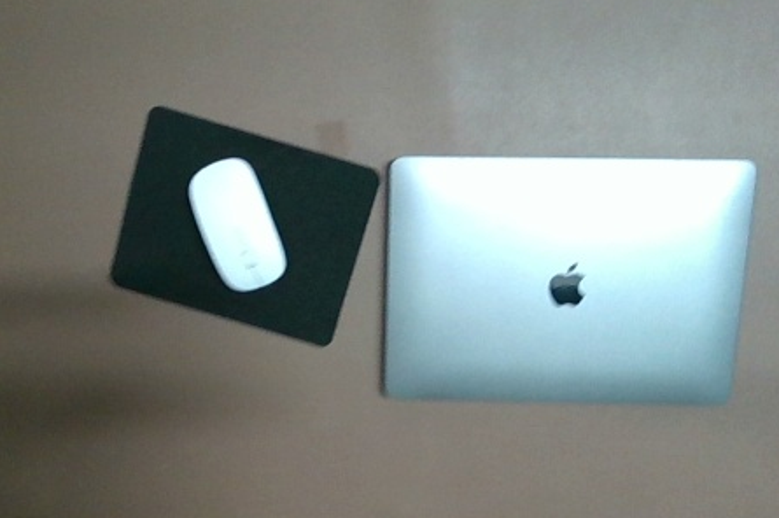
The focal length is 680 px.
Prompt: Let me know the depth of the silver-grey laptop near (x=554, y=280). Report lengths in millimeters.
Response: approximately 580 millimeters

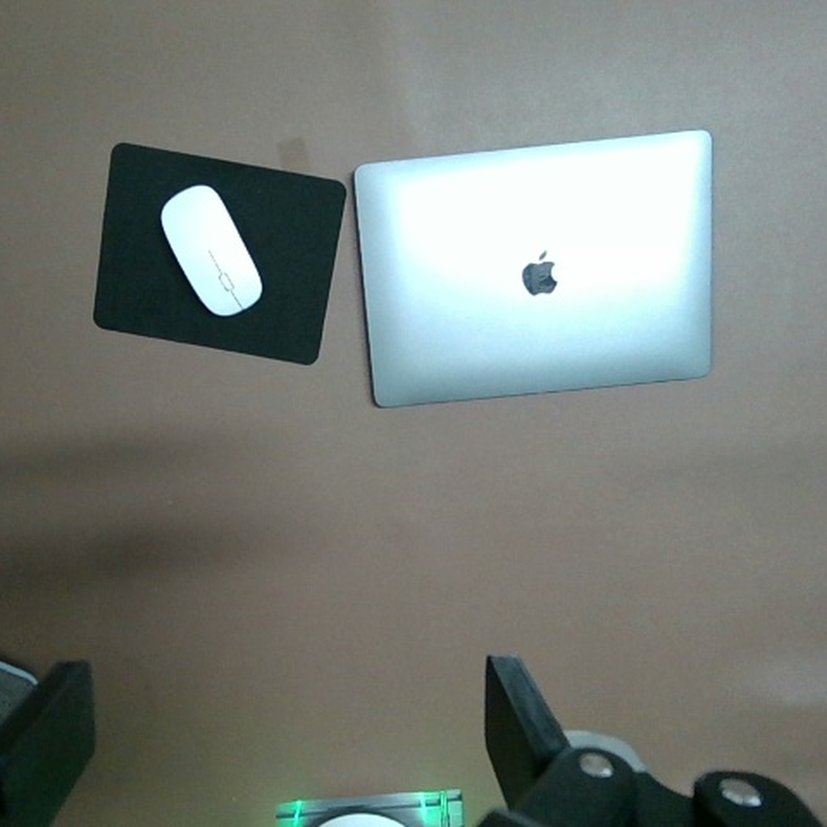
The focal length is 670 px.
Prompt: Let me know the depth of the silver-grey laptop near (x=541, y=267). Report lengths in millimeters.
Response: approximately 581 millimeters

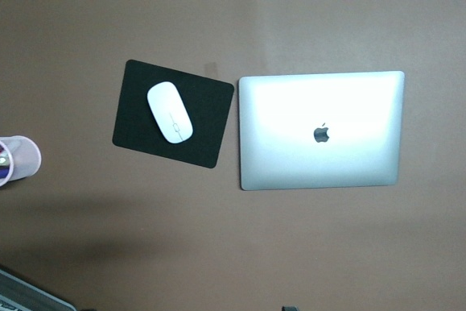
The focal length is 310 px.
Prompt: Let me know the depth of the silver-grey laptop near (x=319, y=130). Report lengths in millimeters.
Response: approximately 586 millimeters

